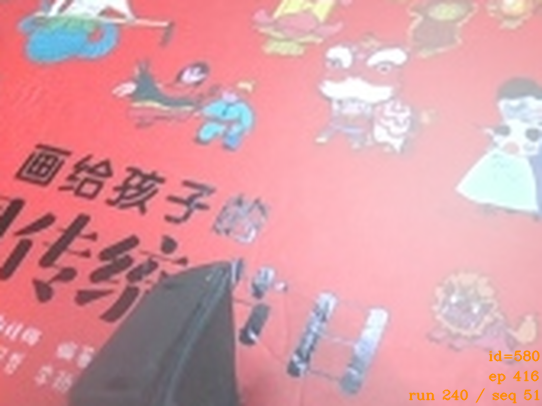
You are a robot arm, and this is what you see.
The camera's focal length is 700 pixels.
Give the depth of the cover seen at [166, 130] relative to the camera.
13.2cm
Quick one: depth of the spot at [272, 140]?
12.4cm
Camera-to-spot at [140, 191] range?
12.2cm
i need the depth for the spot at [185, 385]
7.3cm
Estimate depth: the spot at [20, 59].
16.5cm
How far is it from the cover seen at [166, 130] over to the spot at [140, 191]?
1.6cm
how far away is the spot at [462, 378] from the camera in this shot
8.7cm
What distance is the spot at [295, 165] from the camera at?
11.8cm
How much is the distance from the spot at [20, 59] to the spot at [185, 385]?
11.4cm
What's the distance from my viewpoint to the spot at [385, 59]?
13.3cm
